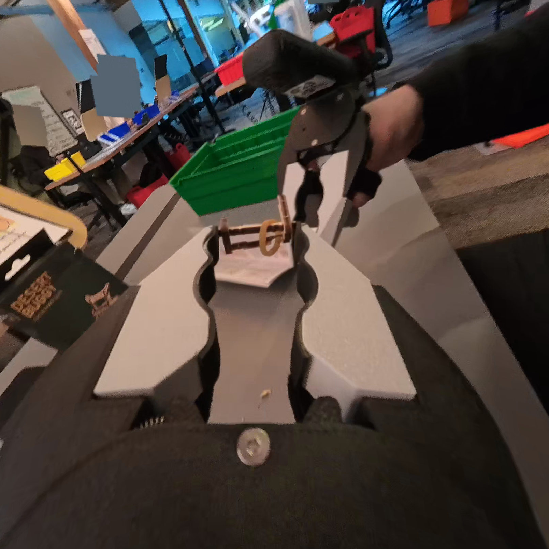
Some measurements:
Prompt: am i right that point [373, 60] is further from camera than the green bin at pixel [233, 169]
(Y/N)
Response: Y

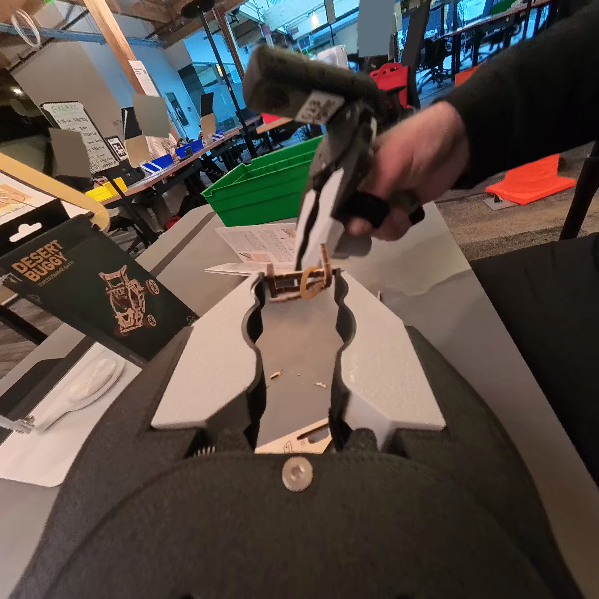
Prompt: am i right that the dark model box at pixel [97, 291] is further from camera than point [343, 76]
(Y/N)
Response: Y

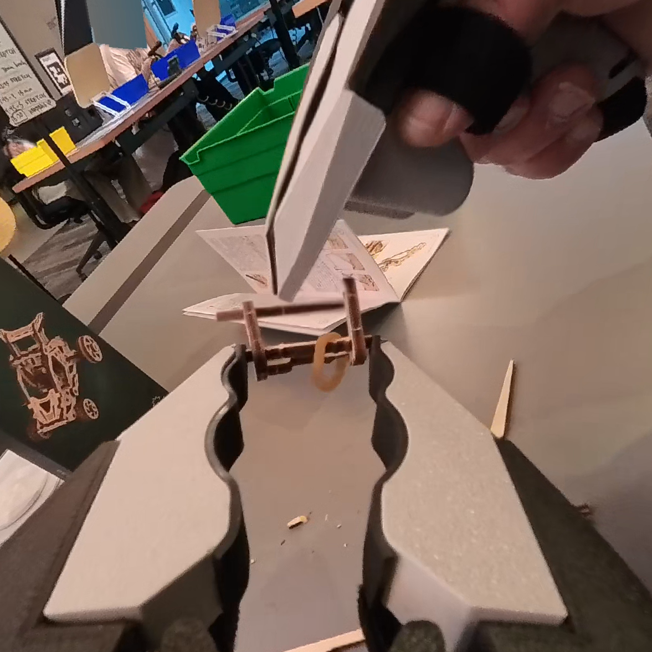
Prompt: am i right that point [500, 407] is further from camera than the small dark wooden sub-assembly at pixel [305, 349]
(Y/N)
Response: Y

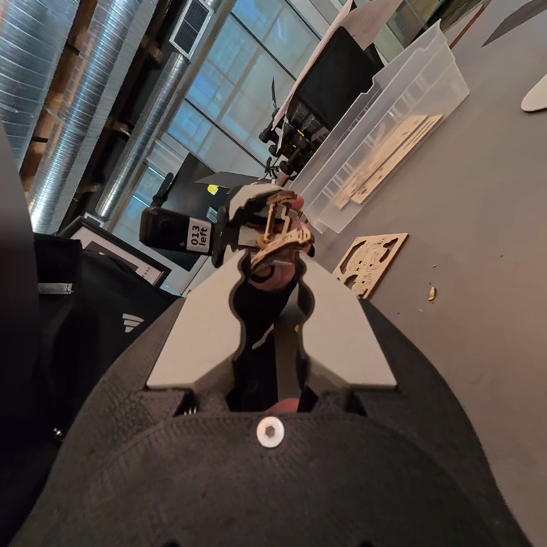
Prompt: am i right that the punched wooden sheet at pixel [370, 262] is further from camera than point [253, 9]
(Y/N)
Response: N

